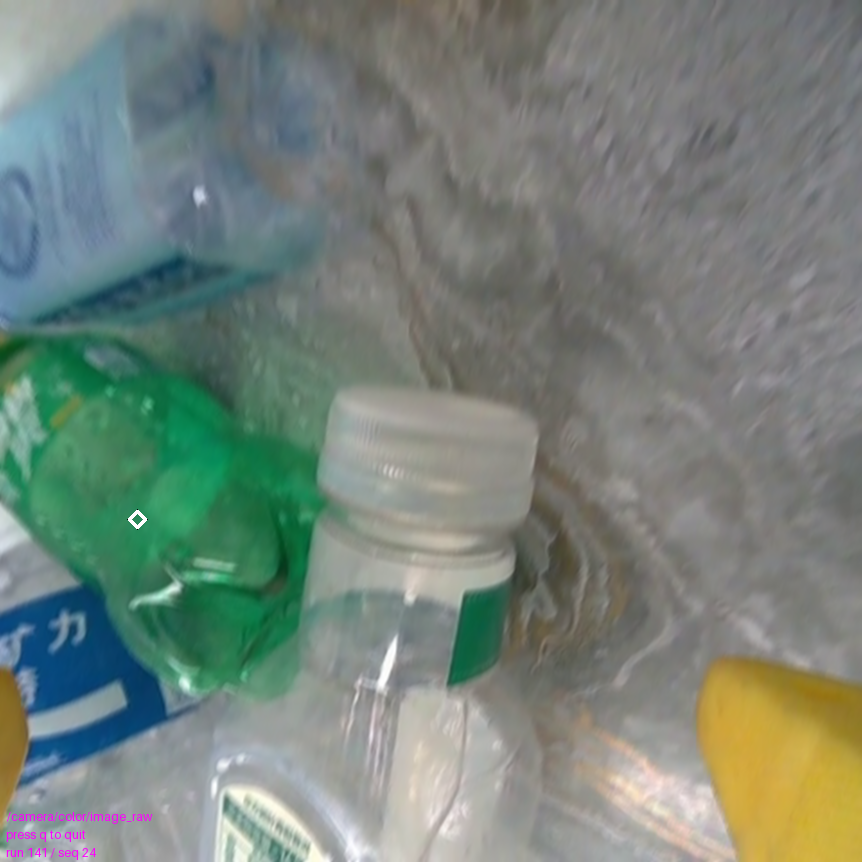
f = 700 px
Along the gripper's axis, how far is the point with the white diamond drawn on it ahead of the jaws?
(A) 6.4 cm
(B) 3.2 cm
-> A
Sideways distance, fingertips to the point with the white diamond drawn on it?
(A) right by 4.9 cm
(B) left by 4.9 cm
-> B
